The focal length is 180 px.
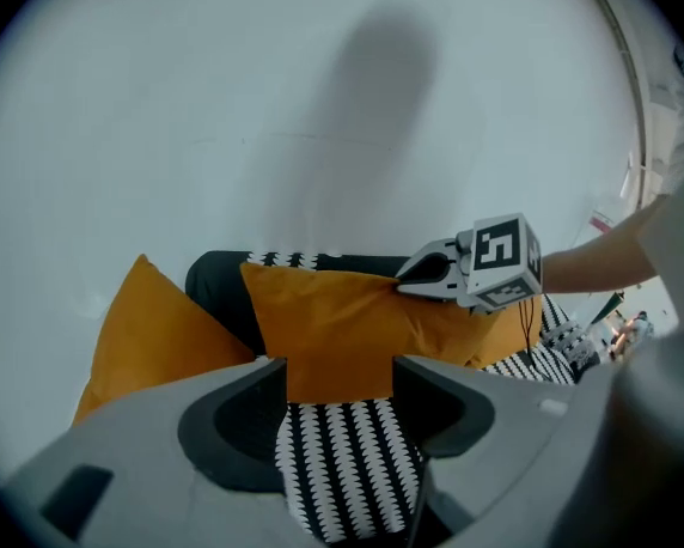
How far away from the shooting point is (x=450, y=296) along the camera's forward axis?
0.714 feet

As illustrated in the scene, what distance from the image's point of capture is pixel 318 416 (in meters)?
0.390

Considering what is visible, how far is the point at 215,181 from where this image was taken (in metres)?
0.340

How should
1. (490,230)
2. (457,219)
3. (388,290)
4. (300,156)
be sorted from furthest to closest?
(457,219)
(300,156)
(388,290)
(490,230)

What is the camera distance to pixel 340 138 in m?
0.340

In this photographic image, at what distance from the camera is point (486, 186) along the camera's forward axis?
446 mm

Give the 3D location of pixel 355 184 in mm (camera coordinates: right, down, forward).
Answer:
(34, -215, 407)

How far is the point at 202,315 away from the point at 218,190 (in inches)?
11.29

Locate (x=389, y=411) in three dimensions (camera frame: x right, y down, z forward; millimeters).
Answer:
(129, 373, 415)

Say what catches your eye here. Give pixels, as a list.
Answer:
- seat [341, 448]

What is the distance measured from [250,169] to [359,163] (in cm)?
24.9

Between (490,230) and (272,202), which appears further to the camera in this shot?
(272,202)

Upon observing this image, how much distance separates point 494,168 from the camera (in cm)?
41.2

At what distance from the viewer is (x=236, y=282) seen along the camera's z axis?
1.393 feet

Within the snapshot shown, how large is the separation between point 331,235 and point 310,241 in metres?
0.060

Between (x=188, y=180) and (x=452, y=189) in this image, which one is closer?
(x=188, y=180)

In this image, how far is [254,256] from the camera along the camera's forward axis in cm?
44.0

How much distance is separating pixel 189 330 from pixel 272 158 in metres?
0.387
